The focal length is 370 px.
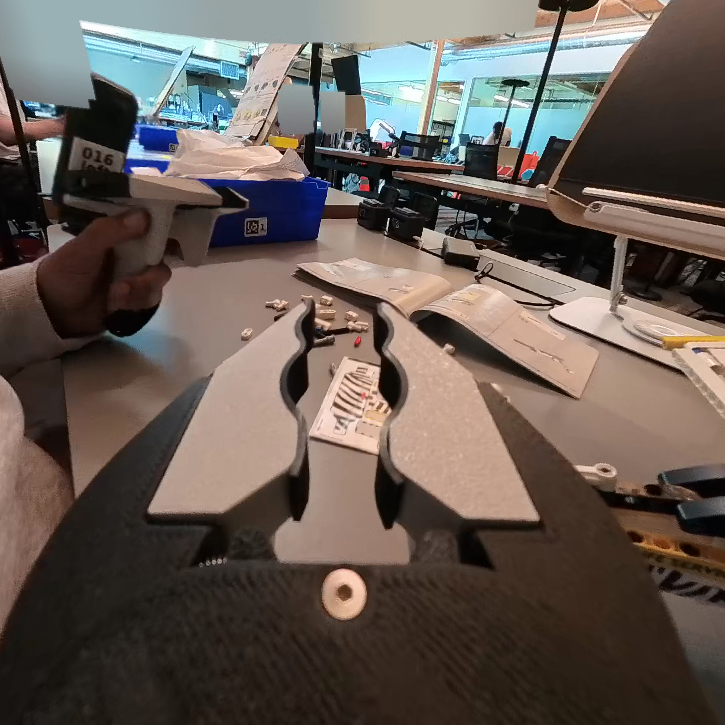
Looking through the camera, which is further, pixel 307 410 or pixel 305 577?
pixel 307 410

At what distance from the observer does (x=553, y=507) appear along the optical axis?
0.069 meters

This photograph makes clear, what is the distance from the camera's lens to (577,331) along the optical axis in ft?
1.551

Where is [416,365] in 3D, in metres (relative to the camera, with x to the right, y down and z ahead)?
(0.014, 0.000, 0.100)

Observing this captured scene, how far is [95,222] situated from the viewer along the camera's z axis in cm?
24.8

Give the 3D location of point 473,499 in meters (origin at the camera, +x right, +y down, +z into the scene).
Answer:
(0.019, 0.024, 0.069)

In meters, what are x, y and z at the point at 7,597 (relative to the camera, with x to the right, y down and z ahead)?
(-0.133, 0.087, 0.140)

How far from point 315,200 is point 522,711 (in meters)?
0.678

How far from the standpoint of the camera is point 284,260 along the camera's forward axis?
1.829 feet

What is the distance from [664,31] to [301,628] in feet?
2.063

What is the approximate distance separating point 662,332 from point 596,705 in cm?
55.2

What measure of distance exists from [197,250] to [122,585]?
275mm

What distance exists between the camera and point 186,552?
0.059 m

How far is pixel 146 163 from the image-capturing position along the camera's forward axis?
1.970 ft

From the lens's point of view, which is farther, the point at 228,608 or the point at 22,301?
the point at 22,301

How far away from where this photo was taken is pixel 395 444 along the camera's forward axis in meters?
0.078

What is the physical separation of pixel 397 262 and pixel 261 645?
24.51 inches

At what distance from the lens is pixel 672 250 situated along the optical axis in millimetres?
3062

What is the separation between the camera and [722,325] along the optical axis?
68.29 inches
